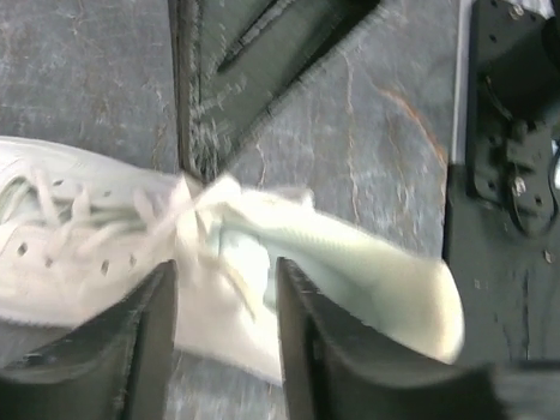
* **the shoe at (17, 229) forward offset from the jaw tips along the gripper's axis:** 3.9 cm
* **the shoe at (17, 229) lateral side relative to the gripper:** Left
